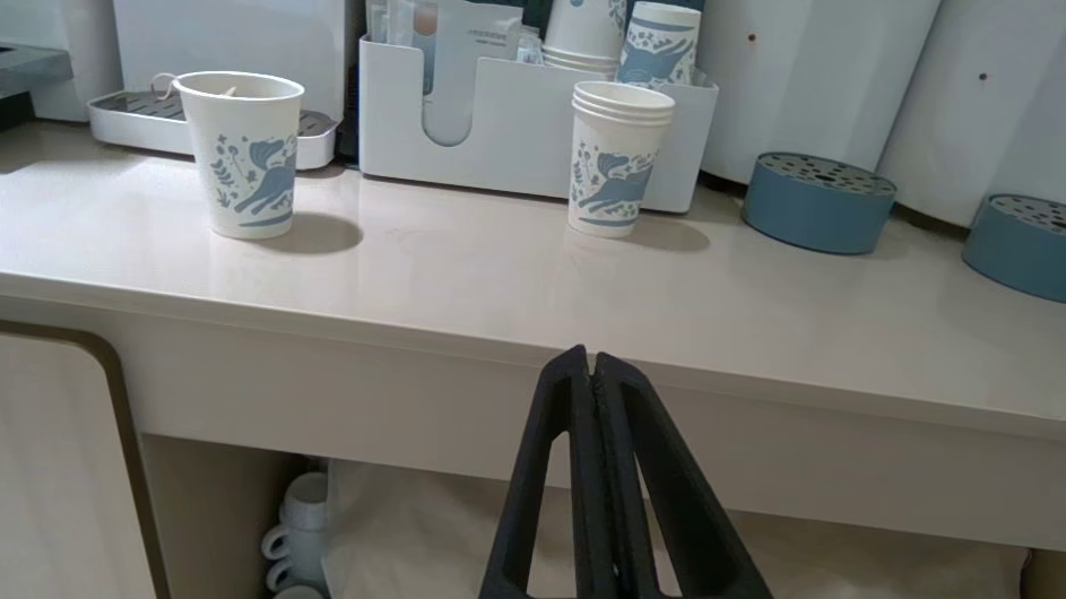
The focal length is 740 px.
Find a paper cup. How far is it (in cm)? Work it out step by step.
Location: (624, 119)
Endpoints: (594, 235), (627, 86)
Span in the image = √((627 - 594)² + (235 - 86)²) = 153 px
Actual span ≈ 11.1 cm
Depth = focal length · actual span / span in the image = 740 · 11.1 / 153 = 53.7 cm
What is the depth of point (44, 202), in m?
0.485
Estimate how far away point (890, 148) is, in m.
0.717
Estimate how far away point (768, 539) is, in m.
0.724
